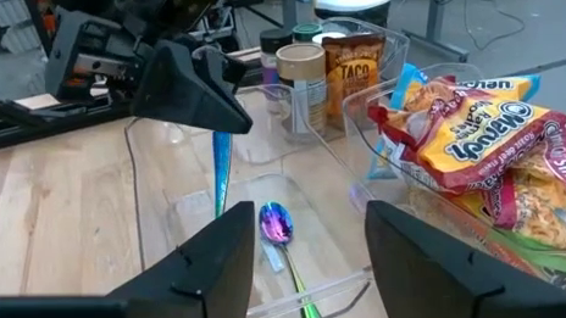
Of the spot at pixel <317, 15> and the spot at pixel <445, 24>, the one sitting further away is the spot at pixel <445, 24>.
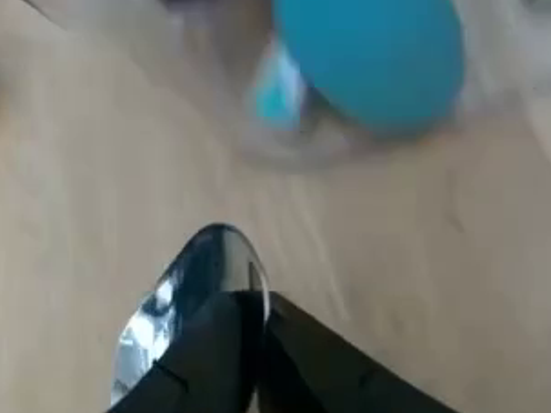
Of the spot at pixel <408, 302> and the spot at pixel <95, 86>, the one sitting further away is the spot at pixel <95, 86>.
